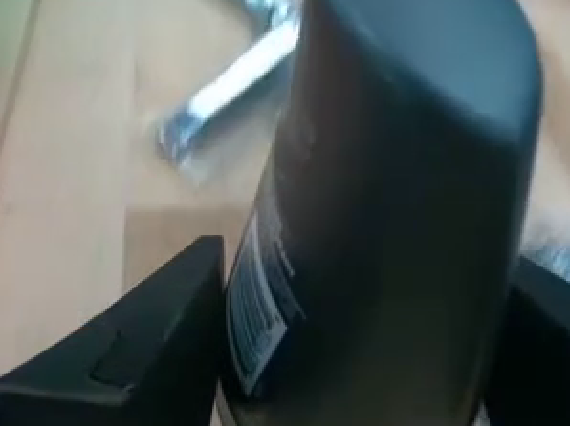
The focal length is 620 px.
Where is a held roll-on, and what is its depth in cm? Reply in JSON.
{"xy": [396, 94], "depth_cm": 6.0}
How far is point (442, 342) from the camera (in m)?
0.07
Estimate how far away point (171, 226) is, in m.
0.19
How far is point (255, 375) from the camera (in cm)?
8.2
